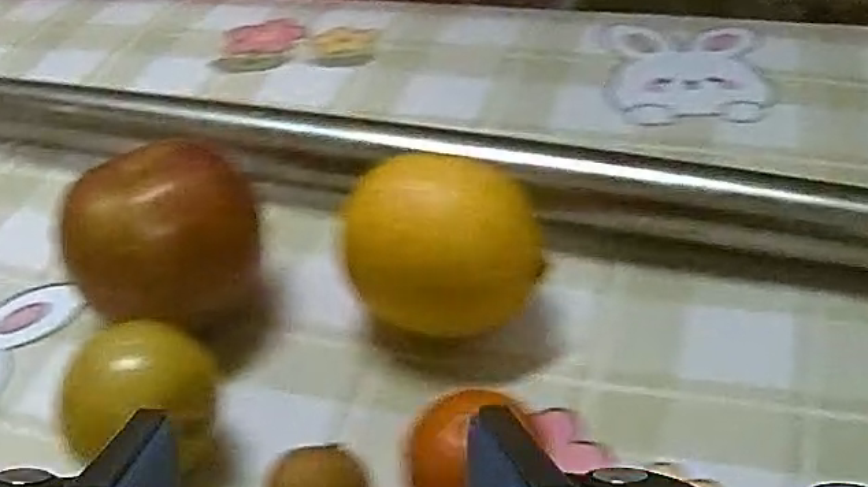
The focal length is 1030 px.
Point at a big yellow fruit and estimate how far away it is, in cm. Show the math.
Pixel: (441, 244)
Opposite edges: (342, 246), (541, 246)
Size in pixels = 541 - 342 = 199 px
True size: about 5.8 cm
Depth = focal length * true size / size in pixels = 1030 * 5.8 / 199 = 30.0 cm
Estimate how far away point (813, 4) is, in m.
0.620
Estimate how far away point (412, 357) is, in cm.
31.3
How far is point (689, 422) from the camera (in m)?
0.273
